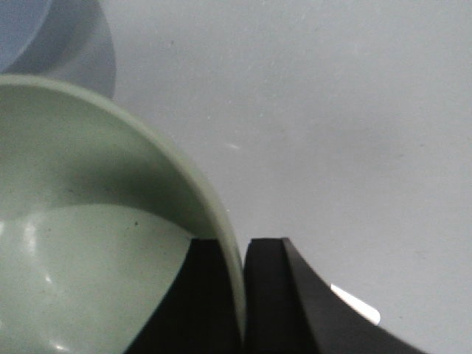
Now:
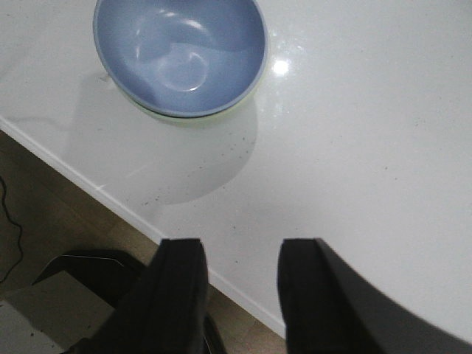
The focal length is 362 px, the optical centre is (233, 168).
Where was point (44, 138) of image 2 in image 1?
out of view
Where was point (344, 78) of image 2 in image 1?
[385, 199]
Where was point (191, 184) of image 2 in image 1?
out of view
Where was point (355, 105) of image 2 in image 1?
[410, 248]
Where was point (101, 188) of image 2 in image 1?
out of view
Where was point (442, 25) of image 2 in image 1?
out of view
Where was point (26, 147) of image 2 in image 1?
out of view
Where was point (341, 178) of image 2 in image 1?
out of view
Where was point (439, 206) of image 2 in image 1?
out of view
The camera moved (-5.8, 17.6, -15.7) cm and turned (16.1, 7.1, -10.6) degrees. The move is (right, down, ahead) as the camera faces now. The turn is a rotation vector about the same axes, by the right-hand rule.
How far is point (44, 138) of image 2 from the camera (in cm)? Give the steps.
Same point in image 1: out of view, so can't triangulate
Estimated depth ≈ 34.2 cm
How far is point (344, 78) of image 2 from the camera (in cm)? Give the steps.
Same point in image 1: (385, 199)
Lens distortion: small
With the camera's turn undone = (385, 199) rotated by (-16.1, -7.1, 10.6) degrees = (326, 328)
Parallax in y = 328 - 78 = 250 px
Pixels from centre = 328 - 168 = 160 px
Depth = (focal length × move down - pixels from centre × move ahead) / parallax = (362 × 17.6 - 160 × (-15.7)) / 250 = (6371.2 - (-2512)) / 250 = 8883.2 / 250 = 35.5 cm
